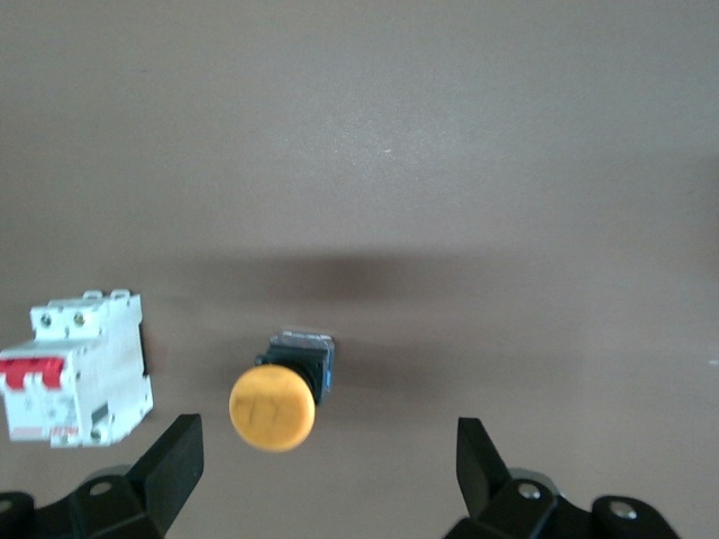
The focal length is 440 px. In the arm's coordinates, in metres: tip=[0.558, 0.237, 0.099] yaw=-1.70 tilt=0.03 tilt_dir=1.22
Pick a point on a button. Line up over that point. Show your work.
Button: at (272, 408)
Spot straight below the gripper: (348, 349)
Error right in the picture ≈ -0.029 m
Error up in the picture ≈ -0.003 m
Picture right, in the arm's axes = (cos(yaw), sin(yaw)) = (cos(-1.70), sin(-1.70)) = (-0.129, -0.992)
Picture up, in the arm's axes = (-sin(yaw), cos(yaw)) = (0.992, -0.129)
Move = error right × picture right + error up × picture up = -0.029 × (-0.129, -0.992) + (-0.003) × (0.992, -0.129) = (0.001, 0.029) m
Goal = tip + move = (0.558, 0.237) + (0.001, 0.029) = (0.559, 0.266) m
Distance to move = √(0.001² + 0.029²) = 0.029 m
Lined up before the move (within 0.02 m)? 0.029 ≥ 0.02, so no
